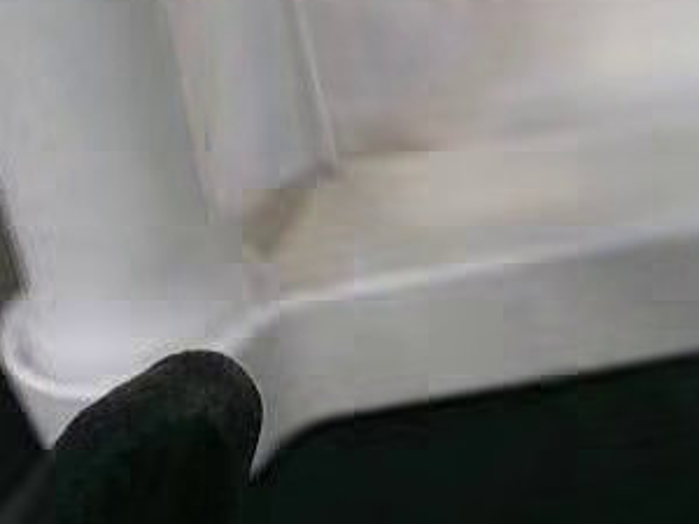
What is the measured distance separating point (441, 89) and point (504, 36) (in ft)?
0.120

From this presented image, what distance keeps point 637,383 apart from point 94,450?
149 mm

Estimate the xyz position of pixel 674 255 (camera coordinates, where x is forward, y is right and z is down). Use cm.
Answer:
(18.7, 6.5, -0.1)

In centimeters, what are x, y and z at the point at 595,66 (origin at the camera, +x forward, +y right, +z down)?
(31.5, 8.3, -6.6)

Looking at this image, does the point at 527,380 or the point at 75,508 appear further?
the point at 527,380

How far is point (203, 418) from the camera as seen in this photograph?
0.289 ft

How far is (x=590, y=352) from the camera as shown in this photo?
0.196m

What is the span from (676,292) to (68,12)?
12.6 centimetres

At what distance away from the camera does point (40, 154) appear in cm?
14.9

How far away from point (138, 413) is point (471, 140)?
8.35 inches

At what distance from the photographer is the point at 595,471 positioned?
7.29 inches

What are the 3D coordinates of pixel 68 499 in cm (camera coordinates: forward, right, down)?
(7.3, -2.1, 1.8)

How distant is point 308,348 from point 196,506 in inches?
3.99

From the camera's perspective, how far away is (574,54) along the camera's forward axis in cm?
31.8

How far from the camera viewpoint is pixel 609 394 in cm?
20.1

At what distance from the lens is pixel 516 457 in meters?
0.190

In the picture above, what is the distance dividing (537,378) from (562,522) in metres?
0.035

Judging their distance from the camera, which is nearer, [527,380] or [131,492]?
[131,492]

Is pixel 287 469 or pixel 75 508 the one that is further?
pixel 287 469

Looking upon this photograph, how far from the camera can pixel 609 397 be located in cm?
20.1

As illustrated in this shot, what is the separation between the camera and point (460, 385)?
196mm
